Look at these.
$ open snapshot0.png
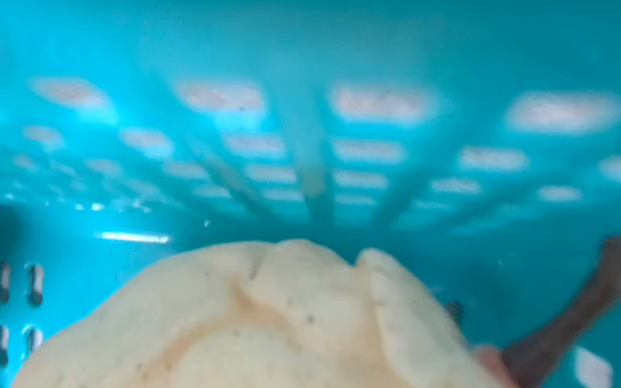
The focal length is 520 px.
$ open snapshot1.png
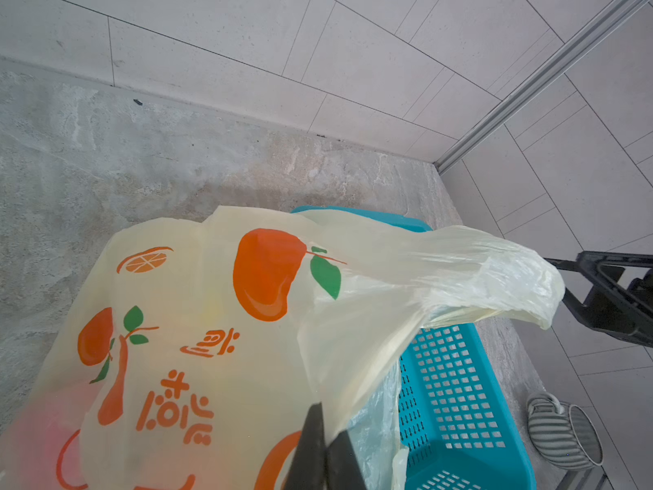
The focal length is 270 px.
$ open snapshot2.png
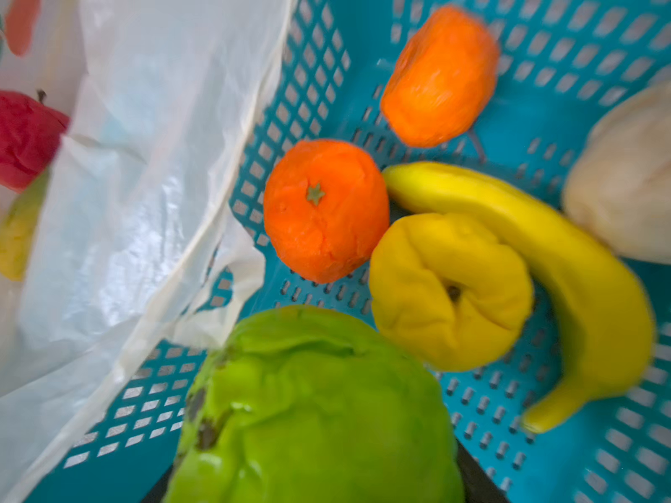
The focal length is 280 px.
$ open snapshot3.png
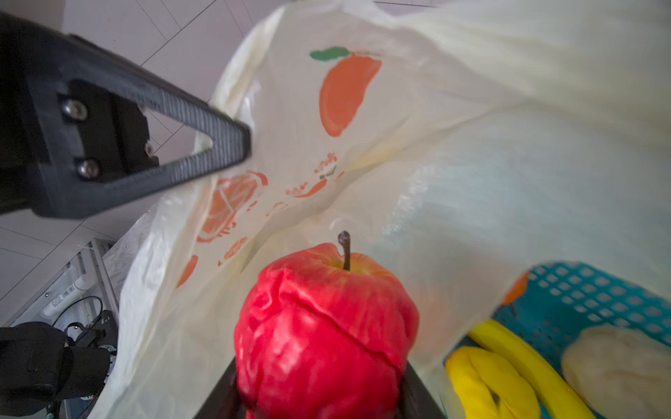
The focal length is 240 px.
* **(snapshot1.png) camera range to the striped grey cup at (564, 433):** 47.4 cm
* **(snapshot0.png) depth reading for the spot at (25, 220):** 12.4 cm
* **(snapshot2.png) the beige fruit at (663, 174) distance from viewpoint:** 10.5 cm
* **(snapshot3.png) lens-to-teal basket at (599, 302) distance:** 20.7 cm
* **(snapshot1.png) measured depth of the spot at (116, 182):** 32.0 cm
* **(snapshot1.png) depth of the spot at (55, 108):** 32.2 cm
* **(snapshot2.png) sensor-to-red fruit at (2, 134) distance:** 18.7 cm
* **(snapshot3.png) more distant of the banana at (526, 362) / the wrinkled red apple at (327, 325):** the banana
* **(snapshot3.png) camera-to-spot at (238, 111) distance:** 9.8 cm
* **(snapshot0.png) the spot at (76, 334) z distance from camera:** 7.6 cm
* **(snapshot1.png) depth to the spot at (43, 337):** 22.7 cm
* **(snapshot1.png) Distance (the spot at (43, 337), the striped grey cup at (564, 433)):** 75.0 cm
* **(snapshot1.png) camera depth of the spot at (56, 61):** 35.1 cm
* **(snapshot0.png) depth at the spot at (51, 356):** 7.3 cm
